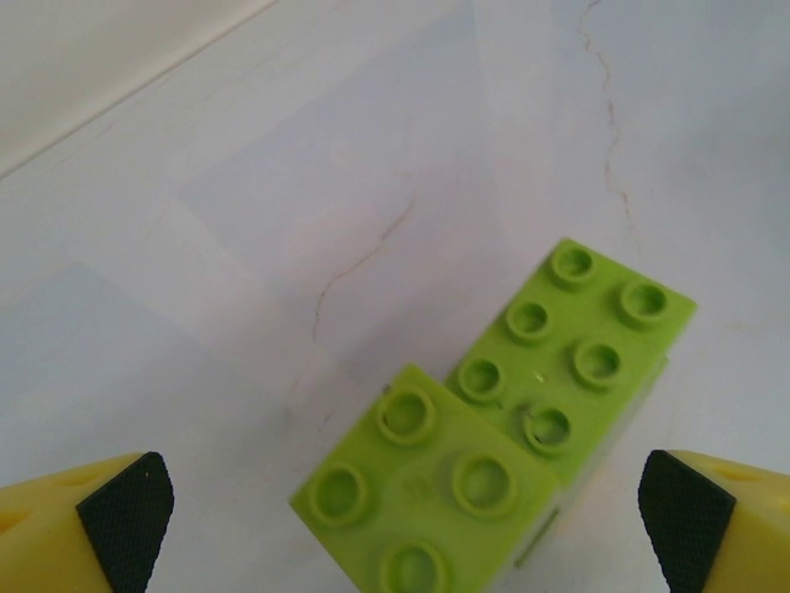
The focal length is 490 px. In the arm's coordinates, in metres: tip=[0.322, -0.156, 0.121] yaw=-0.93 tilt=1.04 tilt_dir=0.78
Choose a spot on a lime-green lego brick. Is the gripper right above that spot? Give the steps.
Lime-green lego brick: pixel (426, 499)
Going straight down, the gripper lands at: (403, 476)
Error right in the image ≈ 0.007 m
Error up in the image ≈ -0.007 m
Image right, in the arm's axes = (cos(yaw), sin(yaw)) = (cos(-0.93), sin(-0.93)) = (0.598, -0.802)
Image up, in the arm's axes = (-sin(yaw), cos(yaw)) = (0.802, 0.598)
Move = error right · image right + error up · image up = 0.007 · (0.598, -0.802) + (-0.007) · (0.802, 0.598) = (-0.001, -0.010) m
New position = tip + move = (0.322, -0.156) + (-0.001, -0.010) = (0.321, -0.166) m
Distance to move = √((-0.001)² + (-0.010)²) = 0.010 m
Lined up (within 0.02 m)? 0.010 < 0.02, so yes
